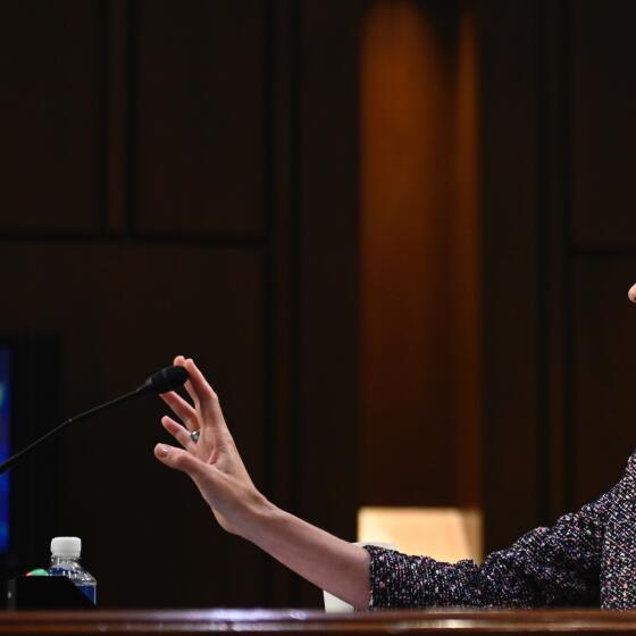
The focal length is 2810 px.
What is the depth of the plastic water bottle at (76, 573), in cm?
421.1
